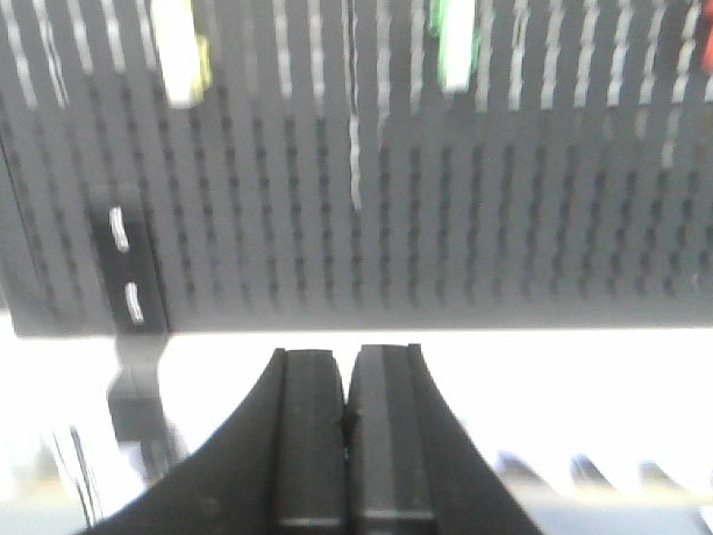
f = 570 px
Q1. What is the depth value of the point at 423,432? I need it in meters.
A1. 0.085m.

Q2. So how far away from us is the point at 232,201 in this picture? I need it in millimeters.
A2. 305mm.

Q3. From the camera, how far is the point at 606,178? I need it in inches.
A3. 11.8in.

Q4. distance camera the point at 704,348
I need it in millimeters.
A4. 339mm.

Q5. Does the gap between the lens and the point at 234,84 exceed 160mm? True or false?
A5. True.

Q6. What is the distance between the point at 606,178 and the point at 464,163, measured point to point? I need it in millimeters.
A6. 74mm.

